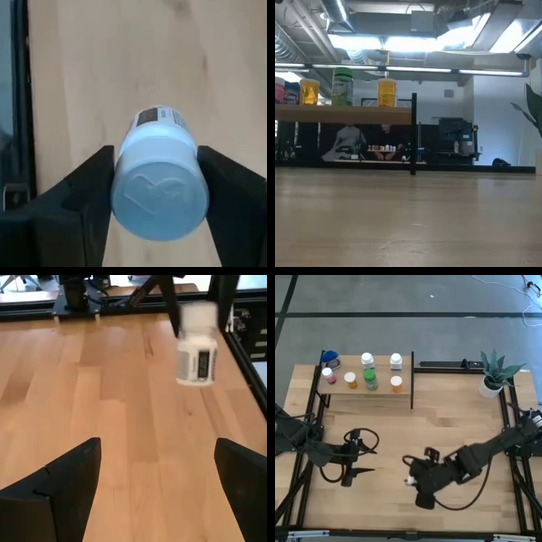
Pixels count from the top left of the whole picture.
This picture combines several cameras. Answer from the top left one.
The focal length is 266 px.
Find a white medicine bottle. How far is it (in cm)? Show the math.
Pixel: (159, 180)
Edges: (115, 173), (202, 173)
Span in the image = 202 - 115 = 87 px
Real span: about 2.7 cm
Distance = focal length * real span / span in the image = 266 * 2.7 / 87 = 8.3 cm
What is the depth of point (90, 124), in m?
0.332
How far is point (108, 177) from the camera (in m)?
0.088
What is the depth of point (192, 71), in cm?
32.5
